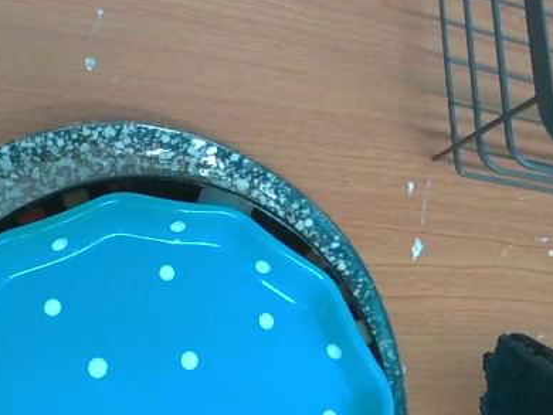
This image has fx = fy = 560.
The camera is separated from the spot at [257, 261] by 0.249 m.
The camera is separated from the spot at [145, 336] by 0.225 m.
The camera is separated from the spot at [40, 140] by 0.256 m.
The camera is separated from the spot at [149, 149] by 0.281 m.
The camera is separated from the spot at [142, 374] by 0.220 m.
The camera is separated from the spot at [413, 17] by 0.394 m.
